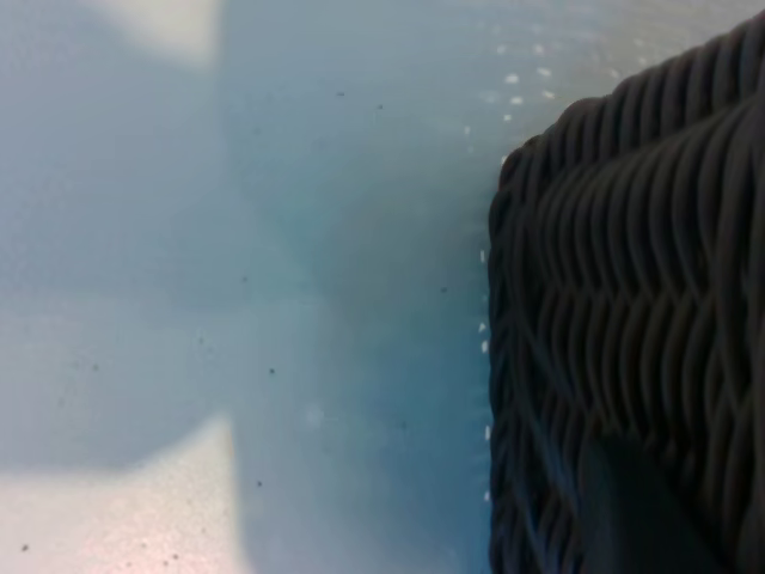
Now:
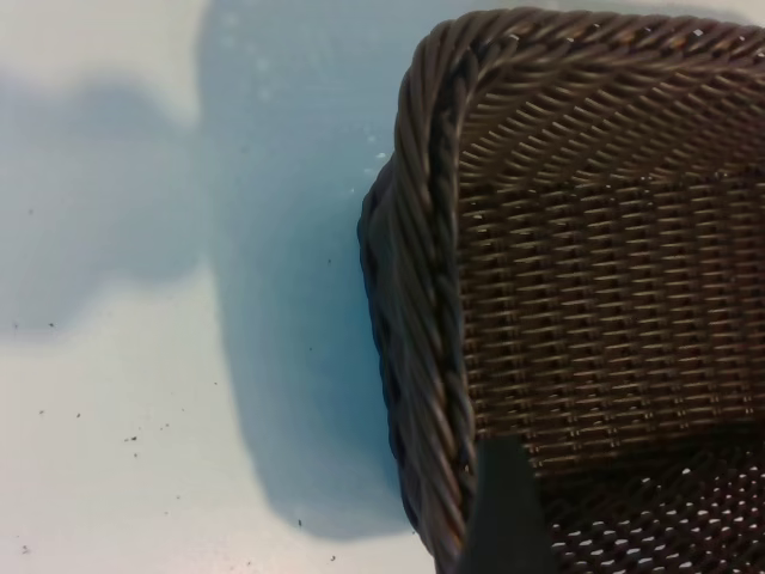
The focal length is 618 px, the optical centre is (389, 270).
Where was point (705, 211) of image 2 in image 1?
out of view
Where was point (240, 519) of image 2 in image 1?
out of view
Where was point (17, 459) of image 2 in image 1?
out of view
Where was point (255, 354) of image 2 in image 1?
out of view
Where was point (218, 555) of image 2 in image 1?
out of view
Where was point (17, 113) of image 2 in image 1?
out of view
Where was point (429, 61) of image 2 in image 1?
moved
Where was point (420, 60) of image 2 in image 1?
moved
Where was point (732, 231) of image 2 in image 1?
out of view
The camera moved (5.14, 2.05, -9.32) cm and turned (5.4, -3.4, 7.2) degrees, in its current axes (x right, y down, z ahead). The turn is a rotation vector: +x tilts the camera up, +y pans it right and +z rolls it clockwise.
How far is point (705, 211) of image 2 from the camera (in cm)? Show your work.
In image 1: out of view, so can't triangulate
Depth: about 18.2 cm
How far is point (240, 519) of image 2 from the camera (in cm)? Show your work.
In image 1: out of view, so can't triangulate
Depth: about 14.8 cm
